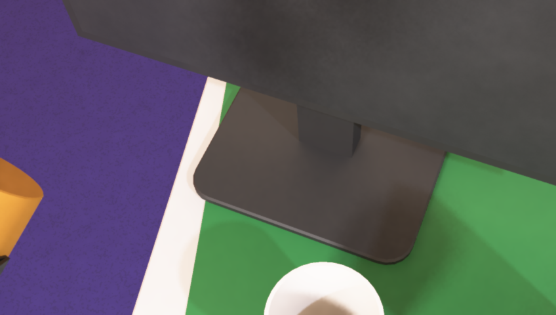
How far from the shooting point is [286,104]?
0.72 meters

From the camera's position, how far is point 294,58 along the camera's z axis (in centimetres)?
57.4

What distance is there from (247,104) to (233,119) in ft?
0.07

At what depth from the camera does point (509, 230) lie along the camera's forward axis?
0.65m

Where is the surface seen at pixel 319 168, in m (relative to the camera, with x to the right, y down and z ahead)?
(0.040, 0.011, 0.683)

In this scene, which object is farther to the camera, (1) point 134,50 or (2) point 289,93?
(1) point 134,50

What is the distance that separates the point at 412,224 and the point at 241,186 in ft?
0.54

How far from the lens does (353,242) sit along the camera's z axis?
64.2 cm

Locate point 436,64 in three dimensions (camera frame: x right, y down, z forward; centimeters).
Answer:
(11.3, -6.6, 51.0)

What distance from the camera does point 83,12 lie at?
2.118 ft

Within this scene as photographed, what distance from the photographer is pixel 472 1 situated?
448 millimetres

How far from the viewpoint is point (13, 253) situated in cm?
167.2

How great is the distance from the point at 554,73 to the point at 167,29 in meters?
0.32

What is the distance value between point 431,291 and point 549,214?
0.14m

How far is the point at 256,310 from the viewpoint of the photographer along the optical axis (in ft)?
2.05

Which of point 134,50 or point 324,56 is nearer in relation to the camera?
point 324,56

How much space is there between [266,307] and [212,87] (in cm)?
30.1

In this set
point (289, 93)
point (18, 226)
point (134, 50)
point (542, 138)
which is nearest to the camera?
point (18, 226)

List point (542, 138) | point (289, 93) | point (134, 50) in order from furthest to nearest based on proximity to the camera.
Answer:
point (134, 50) → point (289, 93) → point (542, 138)

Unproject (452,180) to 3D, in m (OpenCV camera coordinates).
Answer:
(0.167, 0.022, 0.680)

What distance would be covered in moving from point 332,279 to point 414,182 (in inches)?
6.30

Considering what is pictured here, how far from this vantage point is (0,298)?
161.6 centimetres

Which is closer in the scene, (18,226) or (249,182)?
(18,226)
